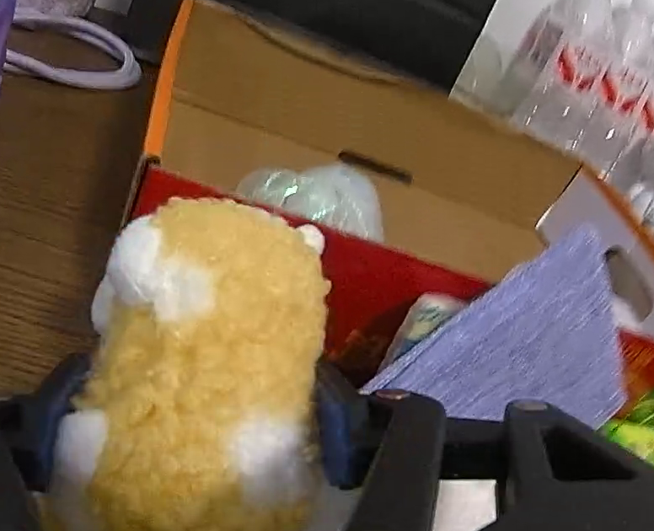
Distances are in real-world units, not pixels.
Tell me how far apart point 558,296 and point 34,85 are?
31.0 cm

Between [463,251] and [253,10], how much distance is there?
0.229 metres

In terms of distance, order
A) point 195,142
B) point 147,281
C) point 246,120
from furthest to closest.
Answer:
point 246,120, point 195,142, point 147,281

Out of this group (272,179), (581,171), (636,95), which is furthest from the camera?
(636,95)

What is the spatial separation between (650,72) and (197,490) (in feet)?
2.132

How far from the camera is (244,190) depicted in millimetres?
267

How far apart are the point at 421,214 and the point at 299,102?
0.370 feet

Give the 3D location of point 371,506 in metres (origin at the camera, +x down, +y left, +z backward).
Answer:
(0.030, -0.006, -0.074)

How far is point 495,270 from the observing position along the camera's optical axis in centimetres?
41.6

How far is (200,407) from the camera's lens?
10.9 centimetres

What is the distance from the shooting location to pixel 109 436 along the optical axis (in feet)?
0.342

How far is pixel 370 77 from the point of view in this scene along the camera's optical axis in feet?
1.340

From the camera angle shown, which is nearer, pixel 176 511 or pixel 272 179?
pixel 176 511

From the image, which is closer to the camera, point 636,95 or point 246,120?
point 246,120

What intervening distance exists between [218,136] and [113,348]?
284 millimetres

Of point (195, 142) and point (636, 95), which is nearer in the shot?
point (195, 142)

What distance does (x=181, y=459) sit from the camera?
0.103 meters

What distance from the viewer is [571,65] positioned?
554mm

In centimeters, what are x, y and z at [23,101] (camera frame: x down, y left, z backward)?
(-9.2, 17.0, -31.7)

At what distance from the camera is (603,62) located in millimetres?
559

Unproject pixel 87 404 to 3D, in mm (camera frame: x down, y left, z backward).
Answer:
(27, 44, -111)

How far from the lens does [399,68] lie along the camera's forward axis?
47.4 cm
